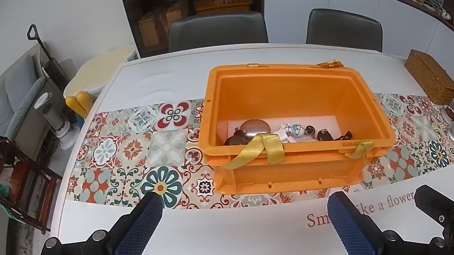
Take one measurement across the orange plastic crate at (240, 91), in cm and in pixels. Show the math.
Actual size ≈ 23.1 cm
Opposite edges: (293, 64), (299, 190)
Size in pixels = √((299 − 293)² + (190 − 64)²) = 126 px
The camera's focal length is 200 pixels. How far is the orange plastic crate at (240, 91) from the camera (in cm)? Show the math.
Depth = focal length × actual size ÷ size in pixels = 200 × 23.1 ÷ 126 = 36.7 cm
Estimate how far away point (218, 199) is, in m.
0.355
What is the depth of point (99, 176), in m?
0.379
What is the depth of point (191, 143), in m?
0.433
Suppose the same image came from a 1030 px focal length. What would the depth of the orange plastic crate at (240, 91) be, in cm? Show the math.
Depth = focal length × actual size ÷ size in pixels = 1030 × 23.1 ÷ 126 = 188.8 cm
